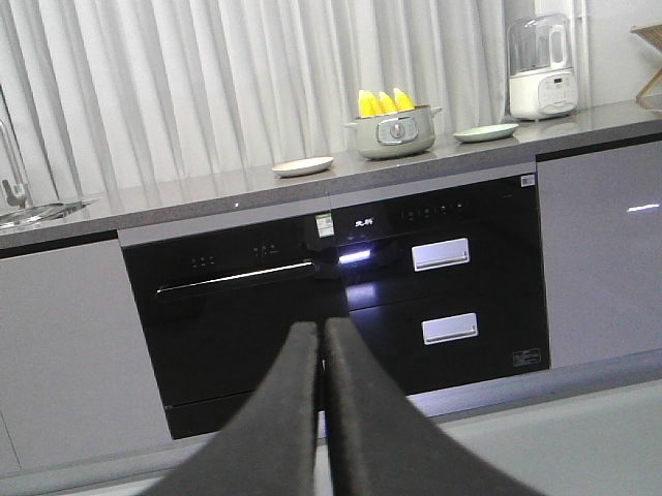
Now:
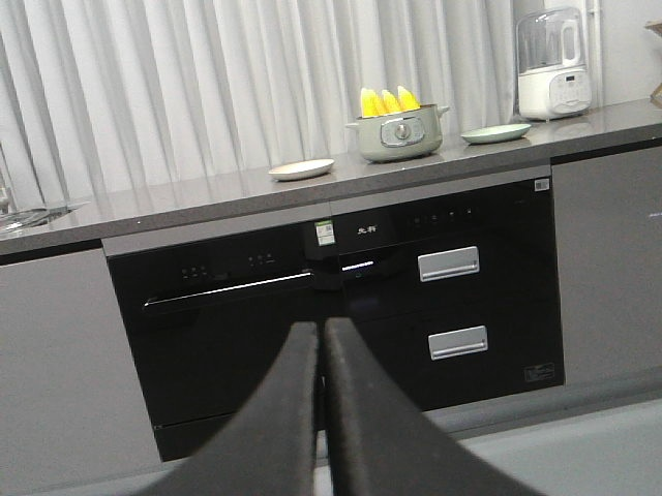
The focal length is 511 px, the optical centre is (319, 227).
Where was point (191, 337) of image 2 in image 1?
[200, 323]
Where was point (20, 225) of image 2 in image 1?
[39, 218]
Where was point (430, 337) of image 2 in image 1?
[424, 323]
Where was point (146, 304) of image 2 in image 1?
[158, 291]
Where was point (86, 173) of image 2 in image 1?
[98, 170]
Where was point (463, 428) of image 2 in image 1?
[457, 410]
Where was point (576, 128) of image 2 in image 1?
[564, 128]
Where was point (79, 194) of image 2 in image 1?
[92, 190]
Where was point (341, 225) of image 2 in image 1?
[340, 218]
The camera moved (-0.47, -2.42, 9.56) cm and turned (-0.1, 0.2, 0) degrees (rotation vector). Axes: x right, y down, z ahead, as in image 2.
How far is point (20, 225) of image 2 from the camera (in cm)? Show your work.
In image 1: (39, 218)
Lens distortion: small
With the camera's turn undone = (39, 218) rotated by (0.1, -0.2, 0) degrees = (37, 217)
Parallax in x = 37 - 20 = 17 px
Pixels from centre = 37 - 319 = -282 px
Depth = (focal length * move right - pixels from centre * move ahead) / parallax = (511 * (-0.47) - (-282) * 9.56) / 17 = (-240.17 - (-2695.92)) / 17 = 2455.75 / 17 = 144.5 cm
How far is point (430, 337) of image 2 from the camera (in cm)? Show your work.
In image 1: (424, 323)
Lens distortion: small
With the camera's turn undone = (424, 323) rotated by (0.1, -0.2, 0) degrees = (422, 322)
Parallax in y = 322 - 337 = -15 px
Pixels from centre = 322 - 227 = 95 px
Depth = (focal length * move down - pixels from centre * move ahead) / parallax = (511 * (-2.42) - 95 * 9.56) / (-15) = (-1236.62 - 908.2) / (-15) = -2144.82 / (-15) = 143.0 cm
